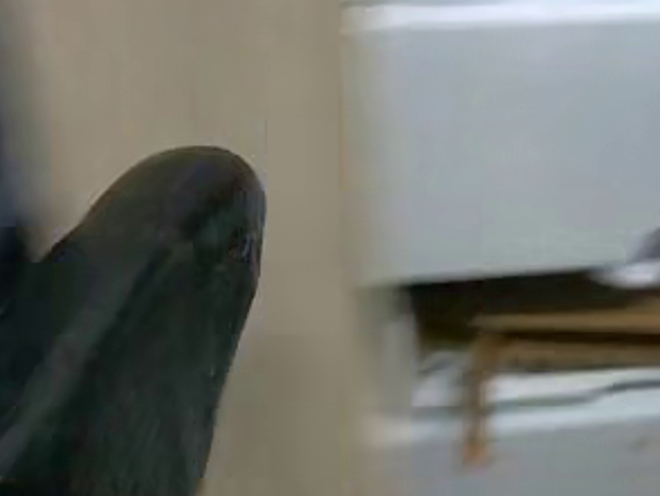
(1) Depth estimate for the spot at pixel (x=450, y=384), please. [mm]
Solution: about 587 millimetres
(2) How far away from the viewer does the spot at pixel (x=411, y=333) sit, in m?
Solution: about 0.573 metres
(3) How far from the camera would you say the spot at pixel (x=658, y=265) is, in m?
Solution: about 0.531 metres
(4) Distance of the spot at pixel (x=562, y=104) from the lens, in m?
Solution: about 0.454 metres
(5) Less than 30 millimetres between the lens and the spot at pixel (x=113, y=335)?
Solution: no
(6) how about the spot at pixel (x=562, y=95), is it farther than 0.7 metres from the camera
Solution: no
